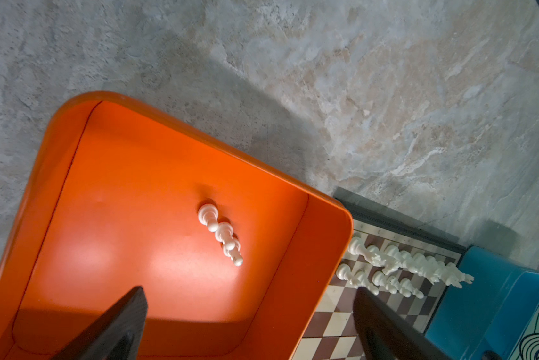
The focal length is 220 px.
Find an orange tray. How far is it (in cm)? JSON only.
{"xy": [107, 232], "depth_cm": 15.0}
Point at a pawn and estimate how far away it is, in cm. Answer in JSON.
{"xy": [207, 212], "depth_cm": 16.7}
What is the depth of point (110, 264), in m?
0.156
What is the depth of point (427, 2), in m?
0.205
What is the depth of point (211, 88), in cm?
15.5
